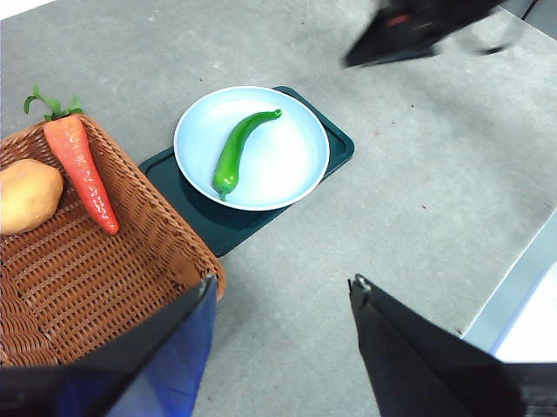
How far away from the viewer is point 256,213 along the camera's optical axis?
49.3cm

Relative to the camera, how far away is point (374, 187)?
0.539 metres

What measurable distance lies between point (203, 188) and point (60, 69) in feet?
1.002

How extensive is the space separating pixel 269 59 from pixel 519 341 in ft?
1.741

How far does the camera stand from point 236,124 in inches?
22.10

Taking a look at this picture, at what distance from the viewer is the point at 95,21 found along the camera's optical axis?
25.38 inches

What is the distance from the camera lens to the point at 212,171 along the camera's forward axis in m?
0.517

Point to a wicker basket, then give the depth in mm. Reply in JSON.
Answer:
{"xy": [79, 287], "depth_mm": 416}

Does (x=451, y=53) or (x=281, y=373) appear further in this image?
(x=451, y=53)

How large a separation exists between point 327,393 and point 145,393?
0.361 meters

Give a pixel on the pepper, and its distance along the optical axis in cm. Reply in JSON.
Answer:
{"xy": [239, 149], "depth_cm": 51.4}

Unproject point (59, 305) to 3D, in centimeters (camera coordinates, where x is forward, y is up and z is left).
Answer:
(40.0, -9.7, 22.7)

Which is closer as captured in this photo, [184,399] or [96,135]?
[184,399]

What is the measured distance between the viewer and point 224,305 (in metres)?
0.432

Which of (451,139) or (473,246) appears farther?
(451,139)

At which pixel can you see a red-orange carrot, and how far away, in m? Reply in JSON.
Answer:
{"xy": [83, 170], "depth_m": 0.432}

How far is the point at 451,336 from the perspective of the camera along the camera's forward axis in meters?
0.090

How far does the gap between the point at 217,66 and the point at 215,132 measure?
14.0 centimetres

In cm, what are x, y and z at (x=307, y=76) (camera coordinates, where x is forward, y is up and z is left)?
(63.9, 21.5, -3.6)

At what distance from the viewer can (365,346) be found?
11.6 centimetres

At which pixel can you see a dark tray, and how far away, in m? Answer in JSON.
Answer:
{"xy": [199, 214], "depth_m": 0.484}

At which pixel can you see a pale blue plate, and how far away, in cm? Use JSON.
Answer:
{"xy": [287, 165], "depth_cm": 53.8}

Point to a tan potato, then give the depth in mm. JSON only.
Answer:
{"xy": [27, 196], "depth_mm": 400}
